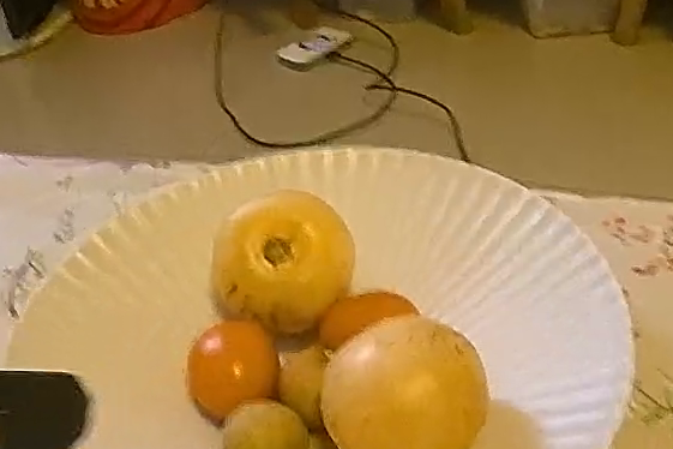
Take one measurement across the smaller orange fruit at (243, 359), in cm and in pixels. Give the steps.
True size ~ 3.4 cm
Opposite edges: (188, 389), (274, 343)
Apparent size = sqrt((274 - 188)**2 + (389 - 343)**2) = 98 px
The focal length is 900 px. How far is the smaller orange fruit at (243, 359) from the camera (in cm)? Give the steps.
Depth = focal length * true size / apparent size = 900 * 3.4 / 98 = 31.2 cm
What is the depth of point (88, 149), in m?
1.101
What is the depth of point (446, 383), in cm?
25.5
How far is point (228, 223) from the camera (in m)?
0.318
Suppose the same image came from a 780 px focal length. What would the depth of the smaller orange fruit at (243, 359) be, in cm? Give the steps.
Depth = focal length * true size / apparent size = 780 * 3.4 / 98 = 27.1 cm
